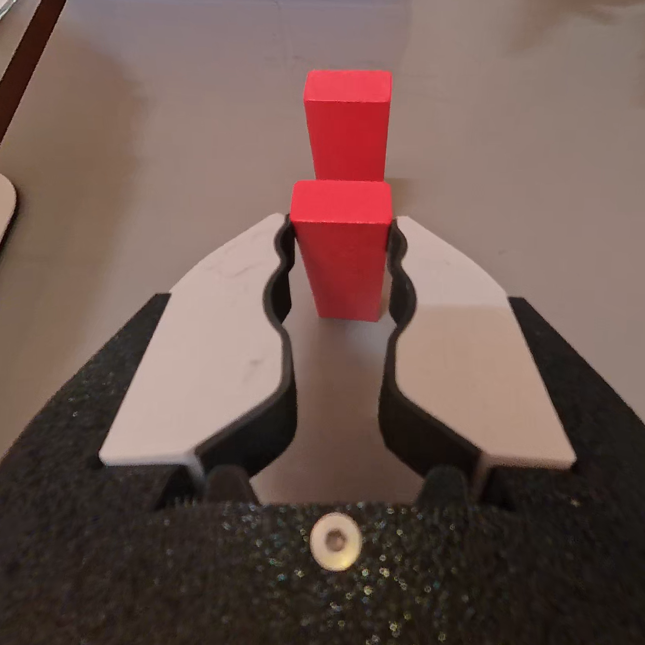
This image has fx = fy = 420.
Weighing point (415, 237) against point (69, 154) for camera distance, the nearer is point (415, 237).
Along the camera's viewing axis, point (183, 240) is nine inches out.
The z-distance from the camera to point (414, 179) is nine inches.
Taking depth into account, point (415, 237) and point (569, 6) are eleven inches apart.
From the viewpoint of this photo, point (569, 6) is ten inches away.
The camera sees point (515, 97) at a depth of nine inches.
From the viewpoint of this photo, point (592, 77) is nine inches away.
